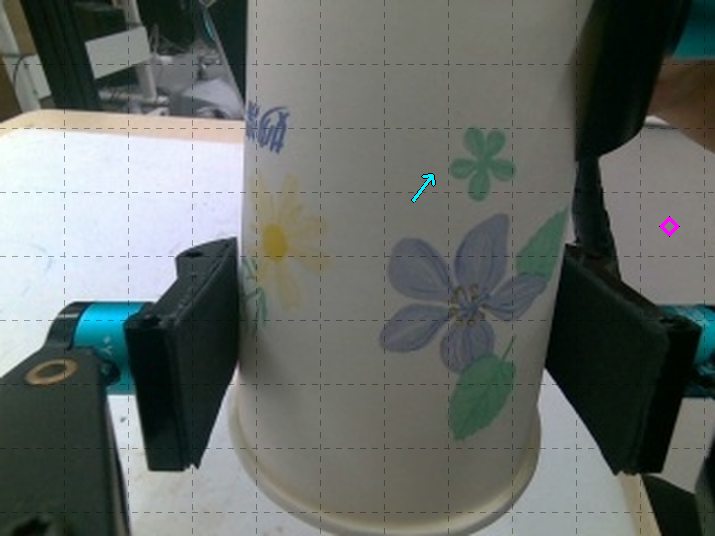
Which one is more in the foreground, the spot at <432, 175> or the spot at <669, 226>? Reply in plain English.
Between the spot at <432, 175> and the spot at <669, 226>, the one that comes first in depth is the spot at <432, 175>.
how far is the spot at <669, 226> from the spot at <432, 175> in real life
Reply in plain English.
Measured in 3D, the distance from the spot at <432, 175> to the spot at <669, 226> is 1708 mm.
